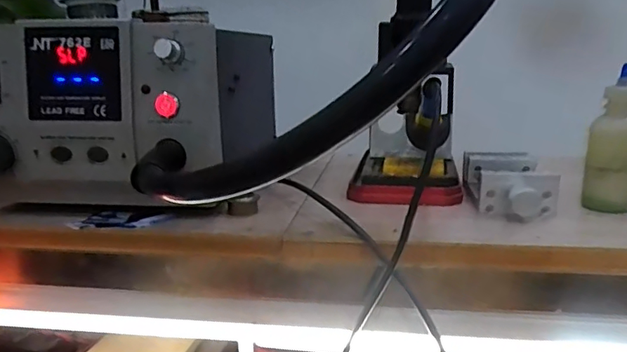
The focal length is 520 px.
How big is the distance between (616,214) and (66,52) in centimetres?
41.2

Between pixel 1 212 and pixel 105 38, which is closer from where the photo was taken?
pixel 105 38

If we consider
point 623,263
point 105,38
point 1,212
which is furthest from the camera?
point 1,212

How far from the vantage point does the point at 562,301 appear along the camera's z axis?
1.093 ft

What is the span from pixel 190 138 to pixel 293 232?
0.321 feet

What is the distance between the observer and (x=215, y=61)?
37.2 cm

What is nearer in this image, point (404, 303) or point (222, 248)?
point (404, 303)

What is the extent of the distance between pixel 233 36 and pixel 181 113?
9.2 cm

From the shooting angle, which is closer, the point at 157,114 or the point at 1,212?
the point at 157,114

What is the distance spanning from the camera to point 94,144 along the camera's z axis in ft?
1.200

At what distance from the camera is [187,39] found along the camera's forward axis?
14.03 inches

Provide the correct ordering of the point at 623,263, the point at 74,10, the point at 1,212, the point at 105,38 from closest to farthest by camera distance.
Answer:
the point at 623,263
the point at 105,38
the point at 1,212
the point at 74,10

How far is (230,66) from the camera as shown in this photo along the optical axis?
411 mm

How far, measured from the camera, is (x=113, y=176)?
0.374 meters

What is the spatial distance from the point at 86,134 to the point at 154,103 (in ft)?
0.178

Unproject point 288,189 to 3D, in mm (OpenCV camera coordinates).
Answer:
(-21, 12, 446)

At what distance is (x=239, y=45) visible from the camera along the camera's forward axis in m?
0.433

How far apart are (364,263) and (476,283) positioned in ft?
0.243

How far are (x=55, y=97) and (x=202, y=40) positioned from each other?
10.8 cm

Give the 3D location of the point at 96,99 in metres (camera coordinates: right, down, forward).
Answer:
(-0.150, -0.053, 0.364)

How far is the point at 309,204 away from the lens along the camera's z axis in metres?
0.411

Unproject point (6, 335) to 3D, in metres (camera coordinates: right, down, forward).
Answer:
(-0.380, 0.198, 0.641)

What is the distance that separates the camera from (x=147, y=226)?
0.372 m
